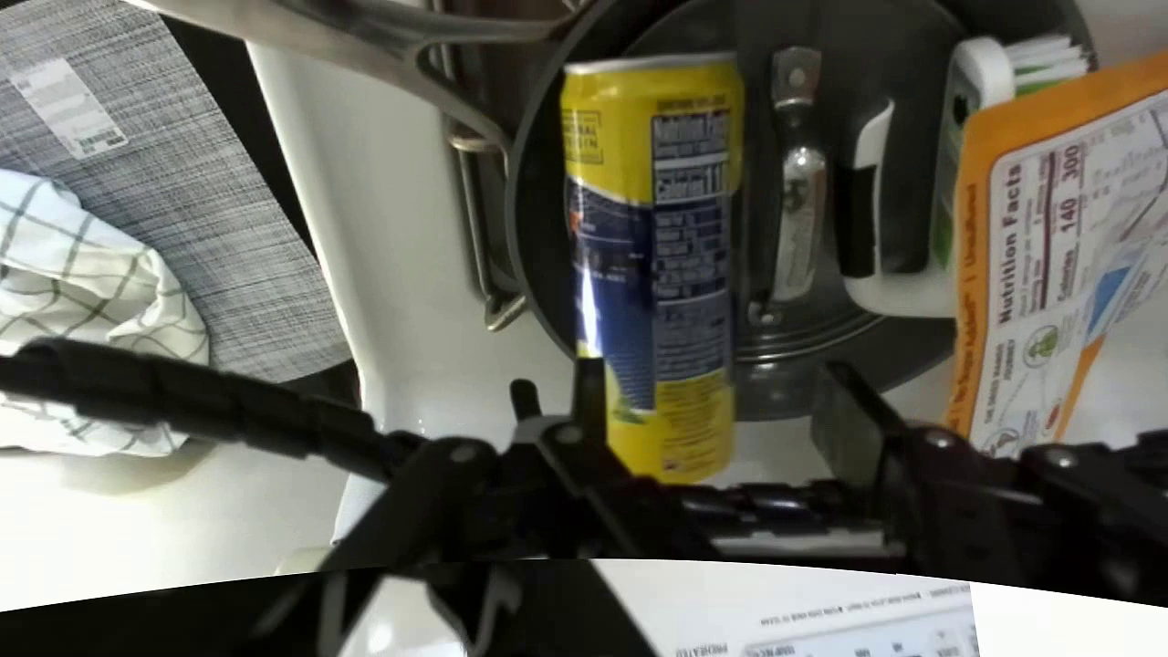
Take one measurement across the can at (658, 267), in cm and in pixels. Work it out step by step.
Actual span: about 4.9 cm
Edges: (574, 267), (731, 267)
Span in the image = 731 - 574 = 157 px
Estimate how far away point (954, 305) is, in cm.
25.4
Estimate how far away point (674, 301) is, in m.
0.207
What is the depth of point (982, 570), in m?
0.083
